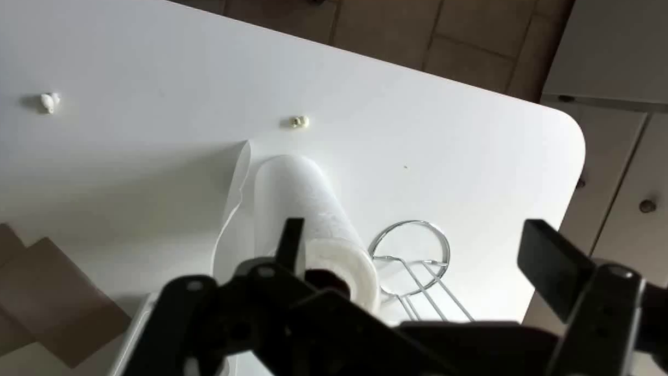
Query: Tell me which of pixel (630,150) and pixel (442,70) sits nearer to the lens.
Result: pixel (630,150)
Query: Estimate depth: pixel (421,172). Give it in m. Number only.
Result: 0.569
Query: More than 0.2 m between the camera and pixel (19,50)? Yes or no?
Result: yes
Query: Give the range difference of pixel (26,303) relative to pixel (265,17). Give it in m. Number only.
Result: -0.642
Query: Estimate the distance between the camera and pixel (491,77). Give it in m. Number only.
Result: 1.321
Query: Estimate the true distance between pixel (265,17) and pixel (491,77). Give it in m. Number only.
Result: 0.745
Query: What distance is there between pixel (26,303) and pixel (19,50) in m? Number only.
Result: 0.308
